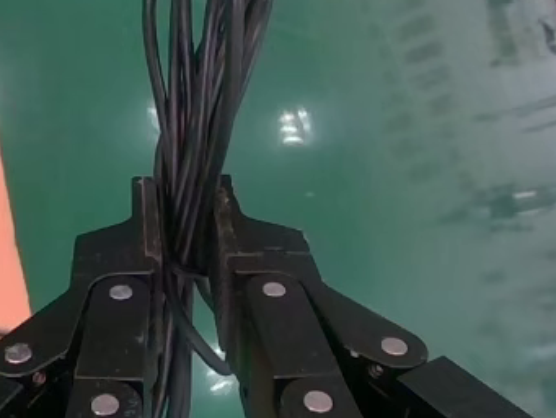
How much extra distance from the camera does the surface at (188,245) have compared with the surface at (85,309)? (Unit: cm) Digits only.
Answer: 3.8
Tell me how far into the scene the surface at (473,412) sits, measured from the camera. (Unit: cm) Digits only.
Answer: 9.4
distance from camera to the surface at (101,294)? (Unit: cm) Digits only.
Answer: 11.2
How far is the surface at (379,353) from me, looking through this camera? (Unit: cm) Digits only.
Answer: 10.5
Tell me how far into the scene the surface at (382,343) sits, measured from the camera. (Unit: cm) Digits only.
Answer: 10.7
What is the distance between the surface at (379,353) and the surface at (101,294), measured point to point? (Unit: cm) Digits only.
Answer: 4.3
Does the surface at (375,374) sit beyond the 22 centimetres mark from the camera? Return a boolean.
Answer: False
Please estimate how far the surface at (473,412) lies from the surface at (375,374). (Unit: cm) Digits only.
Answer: 1.4
